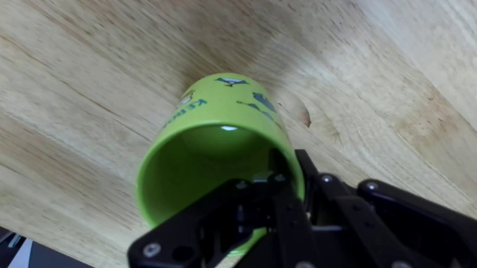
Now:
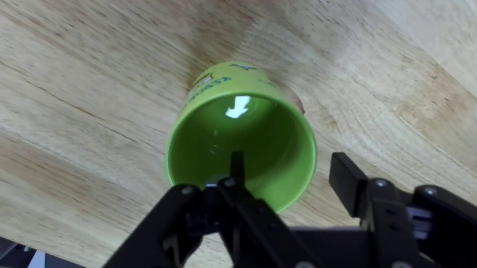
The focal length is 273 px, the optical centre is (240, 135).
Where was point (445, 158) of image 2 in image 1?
[435, 175]
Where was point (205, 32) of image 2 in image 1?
[226, 41]
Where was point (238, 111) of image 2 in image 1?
hidden
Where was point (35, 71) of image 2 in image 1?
[60, 65]
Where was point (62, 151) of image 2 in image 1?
[75, 144]
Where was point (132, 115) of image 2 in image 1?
[149, 114]
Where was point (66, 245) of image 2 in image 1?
[67, 239]
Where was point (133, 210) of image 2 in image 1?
[138, 207]
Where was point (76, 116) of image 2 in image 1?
[95, 111]
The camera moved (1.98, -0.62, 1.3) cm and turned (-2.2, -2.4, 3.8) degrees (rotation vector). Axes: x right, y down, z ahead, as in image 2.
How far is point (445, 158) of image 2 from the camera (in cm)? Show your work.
Same point in image 1: (435, 175)
Lens distortion: small
Without the rotation = (435, 175) rotated by (2.2, 2.4, -3.8) degrees = (454, 152)
Parallax in x = 454 − 445 = 9 px, too small to triangulate
Depth by eye ≈ 27.6 cm
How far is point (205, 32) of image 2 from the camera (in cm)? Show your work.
Same point in image 1: (226, 41)
Lens distortion: small
Without the rotation = (226, 41) rotated by (2.2, 2.4, -3.8) degrees = (231, 30)
Parallax in x = 231 − 205 = 26 px
Pixels from centre = 231 − 240 = -9 px
Depth = (focal length × move right − pixels from centre × move ahead) ÷ parallax = (273 × 1.98 − (-9) × 1.3) ÷ 26 = (540.54 − (-11.7)) ÷ 26 = 552.24 ÷ 26 = 21.2 cm
